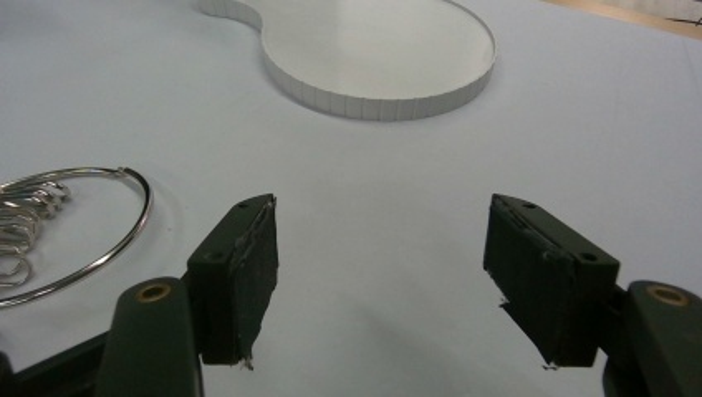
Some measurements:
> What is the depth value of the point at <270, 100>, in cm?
Depth: 23.2 cm.
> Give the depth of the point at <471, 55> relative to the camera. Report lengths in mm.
Roughly 249 mm.
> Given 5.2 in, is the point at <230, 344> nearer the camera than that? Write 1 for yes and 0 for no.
1
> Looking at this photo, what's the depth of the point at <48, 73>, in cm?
It's roughly 24.4 cm from the lens.
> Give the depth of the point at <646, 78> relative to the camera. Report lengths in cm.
Close to 26.0 cm.
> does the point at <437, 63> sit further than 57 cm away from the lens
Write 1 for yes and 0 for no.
0
